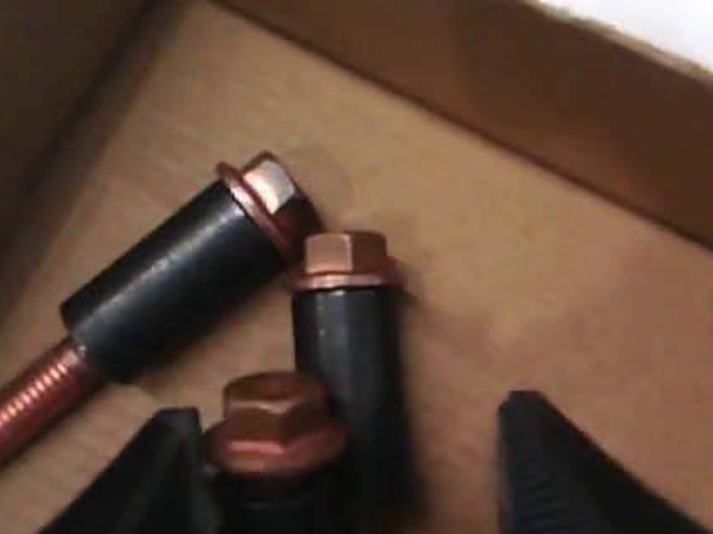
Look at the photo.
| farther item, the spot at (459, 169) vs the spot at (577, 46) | The spot at (459, 169) |
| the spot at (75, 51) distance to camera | 0.136 meters |
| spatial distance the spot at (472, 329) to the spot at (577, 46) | 0.055 meters |
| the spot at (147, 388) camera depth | 0.142 meters |
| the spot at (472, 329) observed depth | 0.143 meters |
